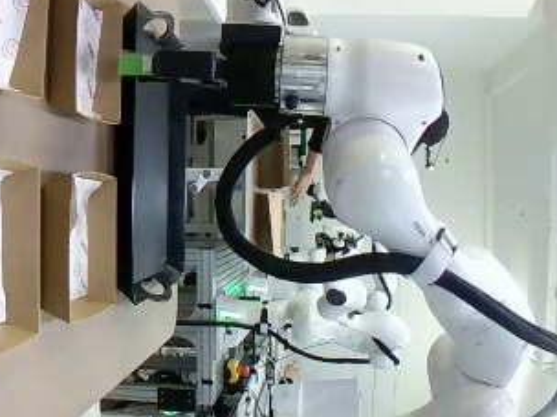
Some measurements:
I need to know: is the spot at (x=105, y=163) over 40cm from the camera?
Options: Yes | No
Yes
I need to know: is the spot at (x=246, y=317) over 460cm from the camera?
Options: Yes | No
No
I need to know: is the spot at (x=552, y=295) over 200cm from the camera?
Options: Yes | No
Yes
